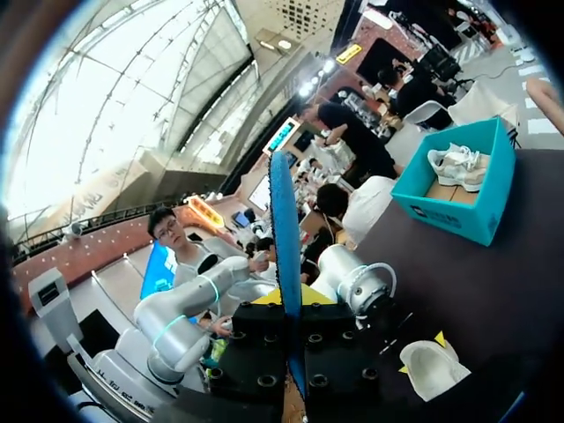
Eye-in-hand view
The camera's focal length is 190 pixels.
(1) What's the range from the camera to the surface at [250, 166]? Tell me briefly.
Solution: 23.1 feet.
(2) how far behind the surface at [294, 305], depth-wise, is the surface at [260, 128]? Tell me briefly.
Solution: That's about 21.9 feet.
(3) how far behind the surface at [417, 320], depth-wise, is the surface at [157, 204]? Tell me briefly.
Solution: About 13.5 feet further away.
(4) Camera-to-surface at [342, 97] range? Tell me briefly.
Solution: Estimated at 12.8 feet.
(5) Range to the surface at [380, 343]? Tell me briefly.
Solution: The depth is 1.2 feet.
